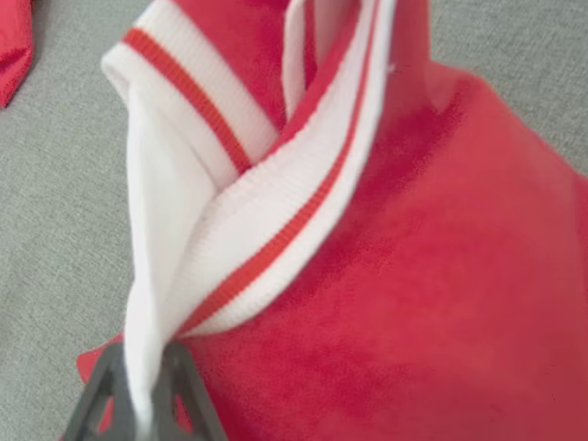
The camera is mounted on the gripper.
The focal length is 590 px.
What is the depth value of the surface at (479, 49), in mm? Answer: About 210 mm.
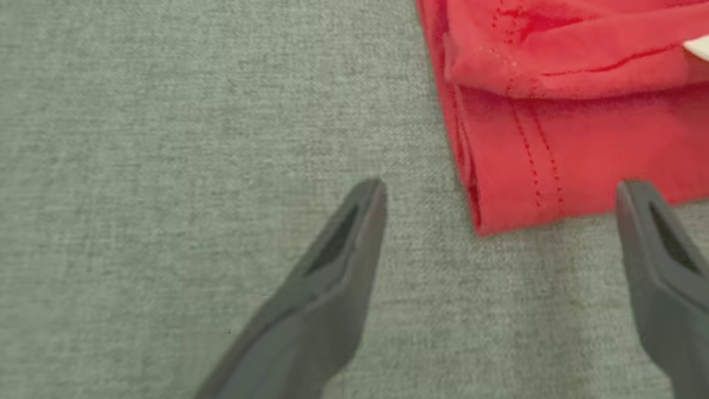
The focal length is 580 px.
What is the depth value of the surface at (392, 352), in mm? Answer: About 115 mm.
